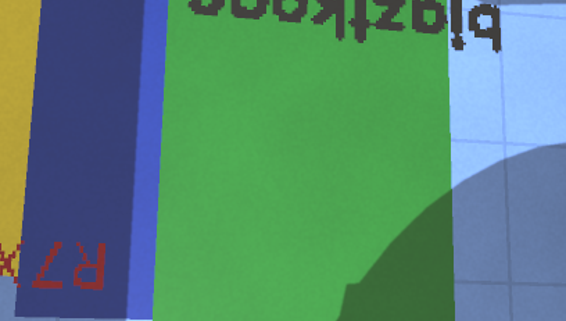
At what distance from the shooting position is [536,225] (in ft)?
0.40

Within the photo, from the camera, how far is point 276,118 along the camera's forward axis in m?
0.12

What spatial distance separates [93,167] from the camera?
0.11 m

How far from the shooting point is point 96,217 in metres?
0.11

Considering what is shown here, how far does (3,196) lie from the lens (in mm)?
109

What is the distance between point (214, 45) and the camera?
120 millimetres

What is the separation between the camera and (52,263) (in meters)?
0.11

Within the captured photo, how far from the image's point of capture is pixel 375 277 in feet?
0.38
